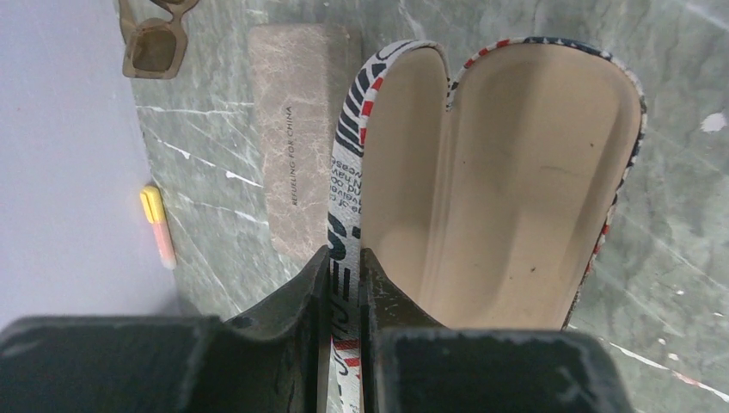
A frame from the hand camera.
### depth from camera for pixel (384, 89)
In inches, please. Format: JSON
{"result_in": 3.6}

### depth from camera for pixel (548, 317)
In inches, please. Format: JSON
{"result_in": 6.3}

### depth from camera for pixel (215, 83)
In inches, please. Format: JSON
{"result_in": 12.5}

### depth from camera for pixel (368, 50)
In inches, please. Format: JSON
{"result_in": 8.6}

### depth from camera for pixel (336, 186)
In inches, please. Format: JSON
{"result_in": 3.7}

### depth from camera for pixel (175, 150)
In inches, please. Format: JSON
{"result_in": 15.8}

